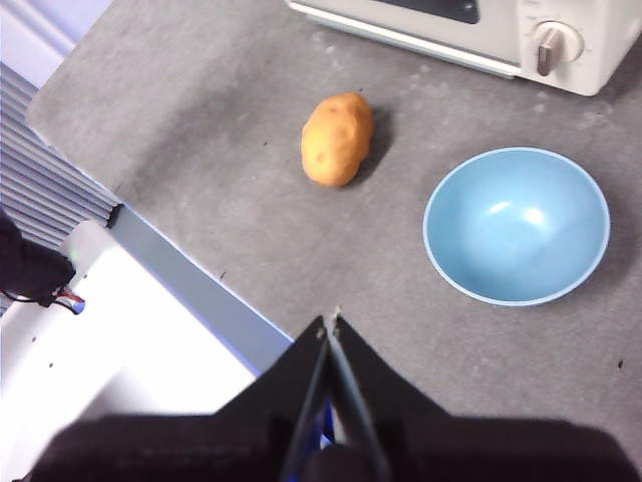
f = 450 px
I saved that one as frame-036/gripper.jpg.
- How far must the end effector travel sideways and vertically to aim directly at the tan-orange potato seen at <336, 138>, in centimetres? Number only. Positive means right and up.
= [0.8, 0.9]
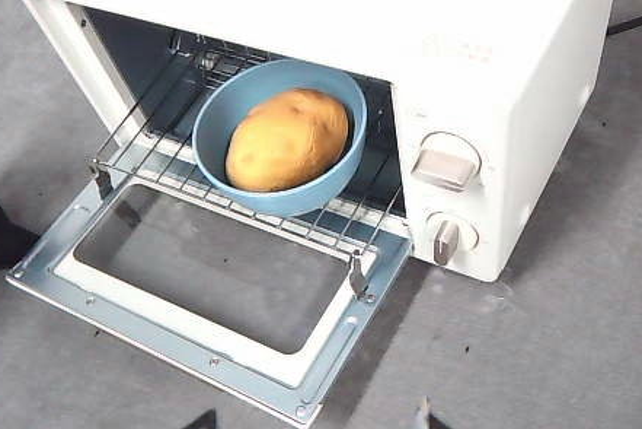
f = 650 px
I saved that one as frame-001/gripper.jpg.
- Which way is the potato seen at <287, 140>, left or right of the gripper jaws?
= left
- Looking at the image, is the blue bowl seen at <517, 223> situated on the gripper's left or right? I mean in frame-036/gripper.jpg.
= right
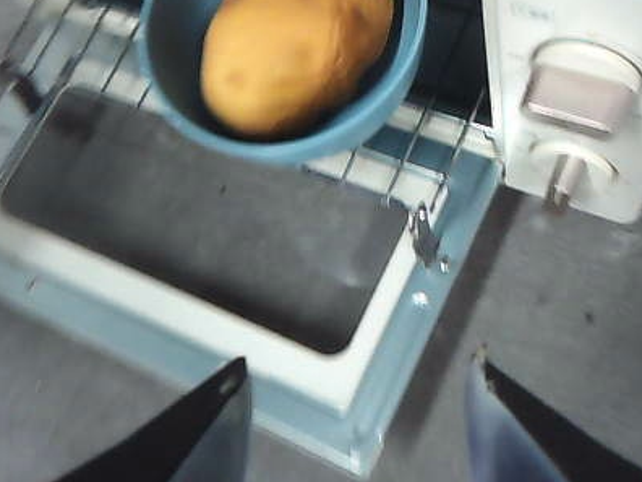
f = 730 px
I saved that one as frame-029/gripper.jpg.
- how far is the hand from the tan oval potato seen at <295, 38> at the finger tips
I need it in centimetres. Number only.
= 17.3
